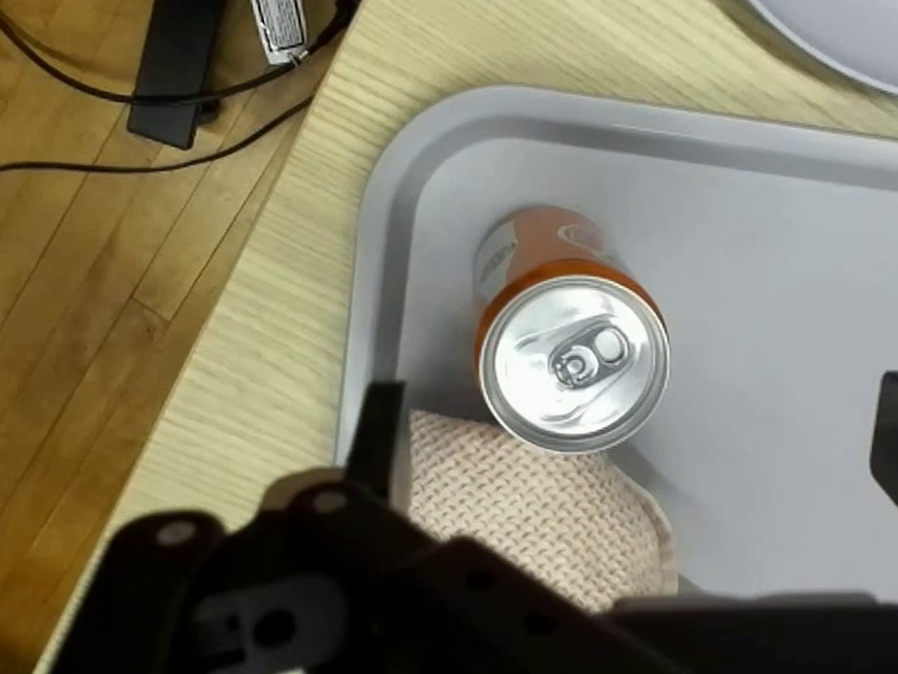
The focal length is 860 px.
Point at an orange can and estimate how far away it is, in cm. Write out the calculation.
Pixel: (575, 353)
Edges: (477, 332), (665, 325)
Size in pixels = √((665 - 477)² + (332 - 325)²) = 188 px
True size ≈ 5.3 cm
Distance from the camera = focal length · true size / size in pixels = 860 · 5.3 / 188 = 24.2 cm
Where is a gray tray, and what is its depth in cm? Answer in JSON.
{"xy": [822, 246], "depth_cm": 34.1}
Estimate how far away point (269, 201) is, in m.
0.337
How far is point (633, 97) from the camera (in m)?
0.327
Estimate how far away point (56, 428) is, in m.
1.154
